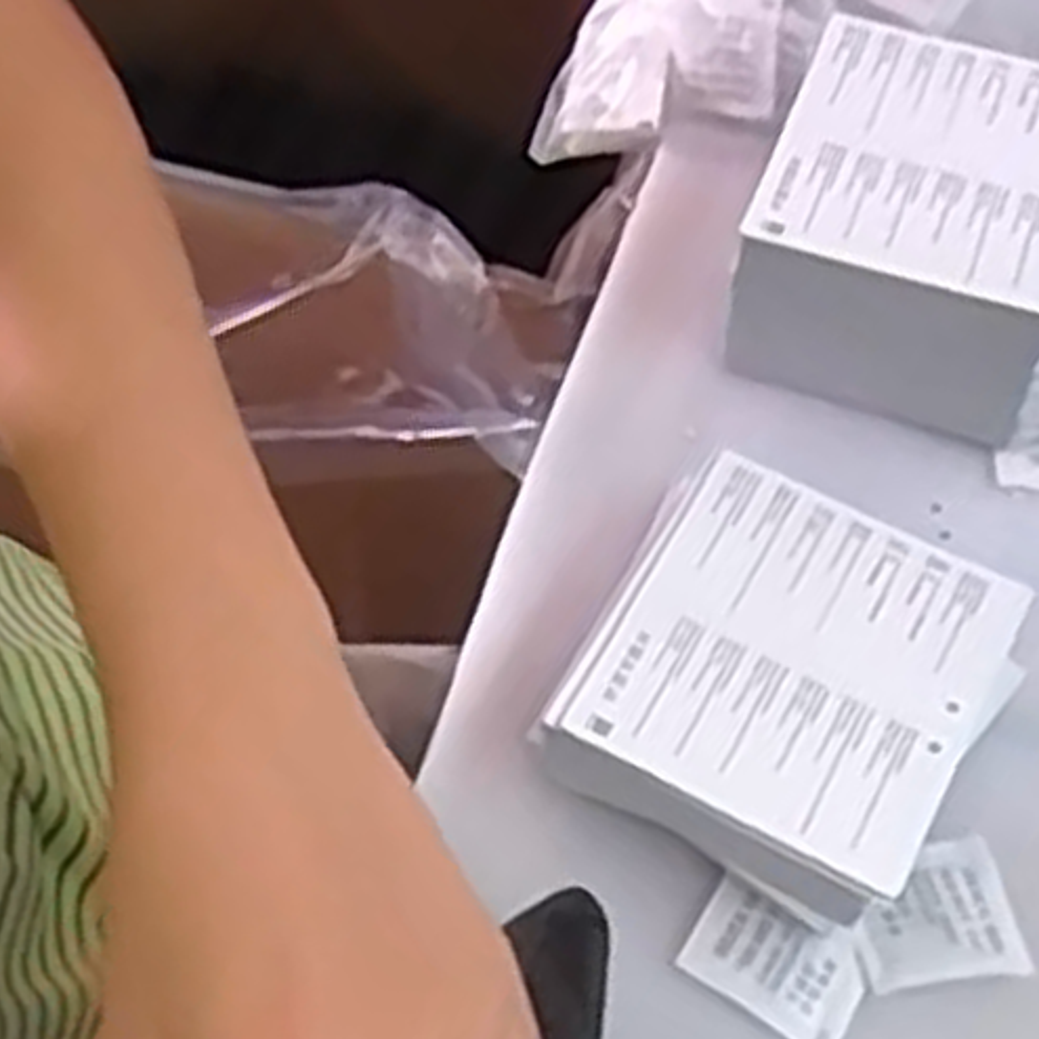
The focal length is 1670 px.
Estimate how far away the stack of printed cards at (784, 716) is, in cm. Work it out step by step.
Edge pixels: (618, 589), (956, 771)
Physical size ~ 10.1 cm
Size in the image = sqrt((956 - 618)**2 + (771 - 589)**2) = 384 px
Distance = focal length * physical size / size in the image = 1670 * 10.1 / 384 = 43.9 cm
